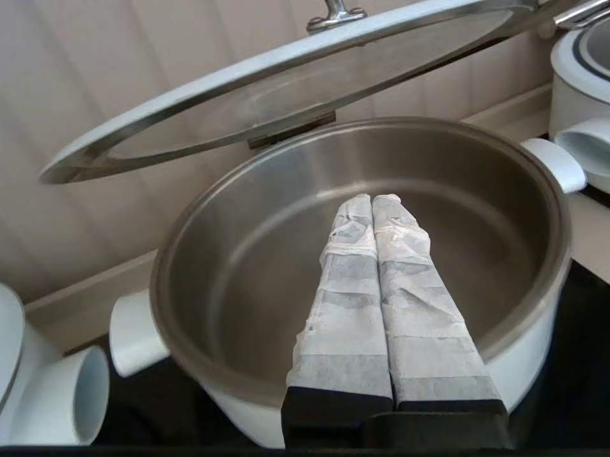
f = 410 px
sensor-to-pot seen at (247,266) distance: 42cm
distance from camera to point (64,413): 27cm
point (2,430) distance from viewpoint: 27cm
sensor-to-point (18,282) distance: 50cm
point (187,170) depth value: 49cm
